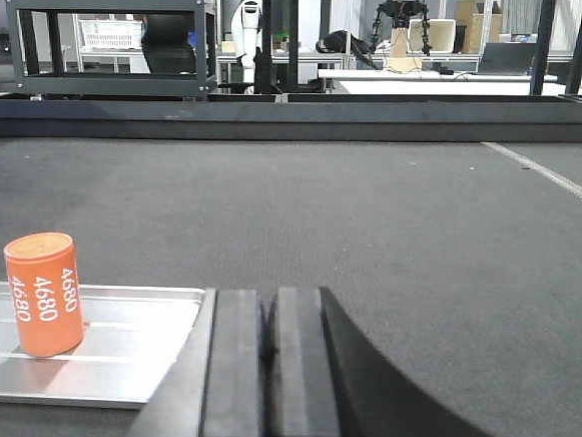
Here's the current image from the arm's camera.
How far back from the lens is the dark rack @ (x=111, y=1) (millimetres)?
About 1612 mm
What's the length of the vector from the orange capacitor @ (x=44, y=293) to the dark rack @ (x=111, y=1) (millimetres)?
About 1459 mm
What is the length of the orange capacitor @ (x=44, y=293) at its widest or tallest, whichever is longer (millimetres)?
About 92 mm
